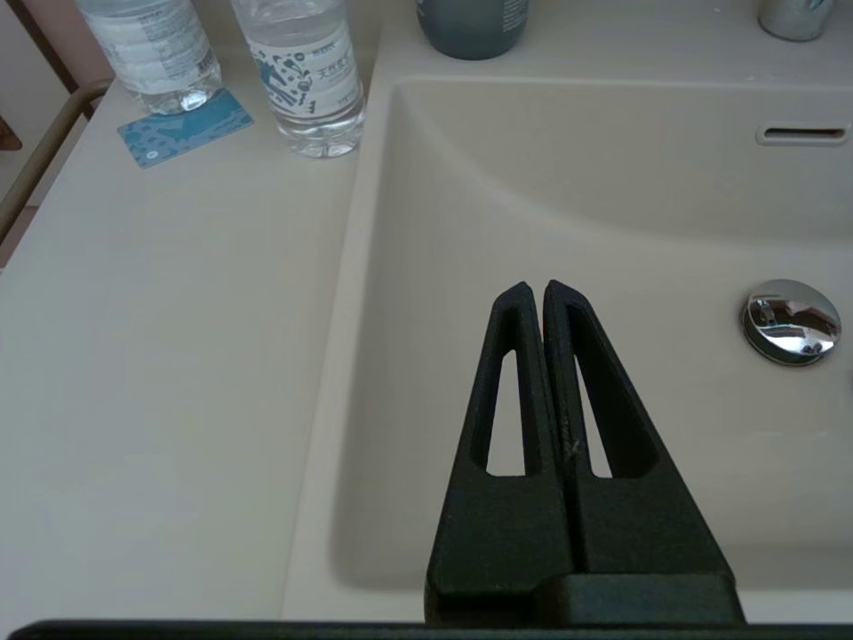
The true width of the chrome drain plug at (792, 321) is 7 cm.
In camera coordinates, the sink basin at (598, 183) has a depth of 44 cm.
